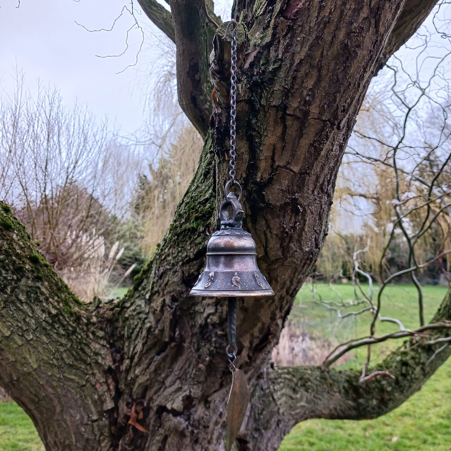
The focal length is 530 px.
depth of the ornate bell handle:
75.6 cm
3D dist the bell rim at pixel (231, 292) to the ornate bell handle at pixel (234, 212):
11.7 cm
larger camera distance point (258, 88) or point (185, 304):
point (185, 304)
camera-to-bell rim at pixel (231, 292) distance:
72.1 cm
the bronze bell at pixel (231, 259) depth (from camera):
76.2 cm
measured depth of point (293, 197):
84.4 cm
